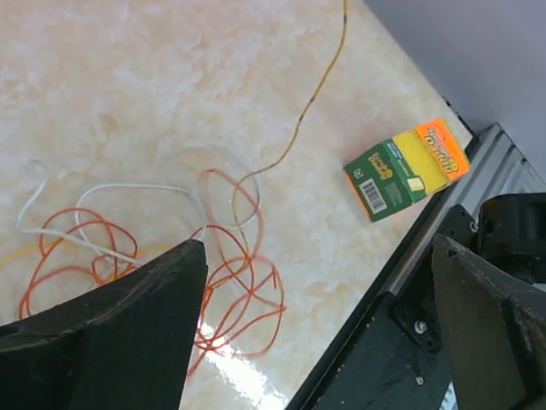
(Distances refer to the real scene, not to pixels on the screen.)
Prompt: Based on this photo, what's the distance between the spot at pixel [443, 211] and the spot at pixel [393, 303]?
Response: 0.155 metres

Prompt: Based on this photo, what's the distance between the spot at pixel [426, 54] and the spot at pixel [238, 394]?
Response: 0.572 metres

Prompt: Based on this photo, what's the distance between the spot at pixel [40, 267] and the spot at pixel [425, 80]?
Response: 0.546 metres

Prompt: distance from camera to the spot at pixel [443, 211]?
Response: 0.551 metres

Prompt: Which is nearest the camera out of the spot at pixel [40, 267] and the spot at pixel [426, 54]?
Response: the spot at pixel [40, 267]

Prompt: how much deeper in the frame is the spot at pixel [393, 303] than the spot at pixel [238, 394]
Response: 0.097 metres

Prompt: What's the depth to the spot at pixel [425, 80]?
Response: 0.644 metres

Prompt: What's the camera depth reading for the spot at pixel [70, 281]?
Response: 0.340 metres

